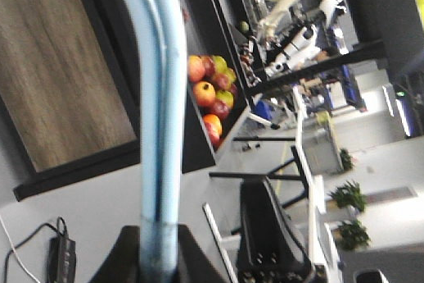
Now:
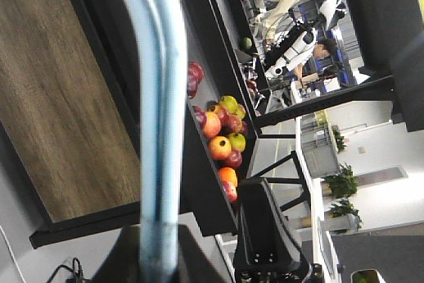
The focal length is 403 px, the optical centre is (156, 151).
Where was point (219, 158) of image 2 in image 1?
[203, 104]
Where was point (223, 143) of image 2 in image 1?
[206, 86]
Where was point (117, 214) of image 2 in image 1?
[99, 160]
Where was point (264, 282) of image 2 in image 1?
moved
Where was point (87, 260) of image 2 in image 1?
[73, 225]
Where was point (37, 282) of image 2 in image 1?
[19, 234]
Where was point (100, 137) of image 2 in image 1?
[82, 76]
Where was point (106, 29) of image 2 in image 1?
out of view
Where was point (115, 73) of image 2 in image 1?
[97, 5]
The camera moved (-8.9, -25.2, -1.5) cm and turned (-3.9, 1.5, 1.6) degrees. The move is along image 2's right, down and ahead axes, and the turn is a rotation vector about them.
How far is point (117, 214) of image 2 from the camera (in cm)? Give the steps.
In image 1: (99, 160)
Lens distortion: small
Corrected for the turn = (99, 160) rotated by (3.9, -1.5, -1.6) degrees = (88, 134)
Shift in y = 134 - 214 = -80 px
Pixels from centre = 134 - 151 = -17 px
Depth = (focal length * move down - pixels from centre * move ahead) / shift = (403 * (-25.2) - (-17) * (-1.5)) / (-80) = (-10155.6 - 25.5) / (-80) = -10181.1 / (-80) = 127.3 cm
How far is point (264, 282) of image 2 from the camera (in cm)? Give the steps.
In image 1: it moved, so can't triangulate
Depth: about 31.6 cm
